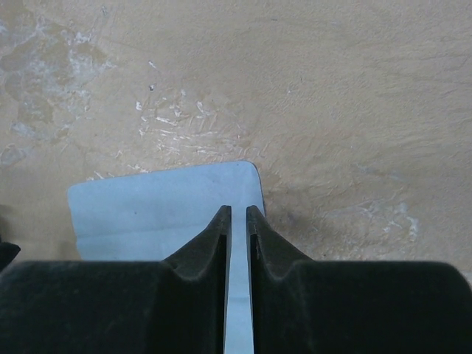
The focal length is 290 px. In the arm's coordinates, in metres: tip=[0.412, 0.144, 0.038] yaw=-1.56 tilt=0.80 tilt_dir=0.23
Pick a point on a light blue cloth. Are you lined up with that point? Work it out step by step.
Light blue cloth: pixel (141, 217)
Spot straight below the gripper: (248, 203)
Offset right in the image ≈ -0.071 m
Offset up in the image ≈ -0.012 m
Image right, in the arm's axes = (cos(yaw), sin(yaw)) = (cos(-1.56), sin(-1.56)) = (0.011, -1.000)
Image up, in the arm's axes = (-sin(yaw), cos(yaw)) = (1.000, 0.011)
Move = offset right × image right + offset up × image up = -0.071 × (0.011, -1.000) + (-0.012) × (1.000, 0.011) = (-0.013, 0.071) m
Goal = tip + move = (0.412, 0.144) + (-0.013, 0.071) = (0.399, 0.215) m
Distance to move = √((-0.013)² + 0.071²) = 0.072 m
Lined up (within 0.02 m)? 0.072 ≥ 0.02, so no
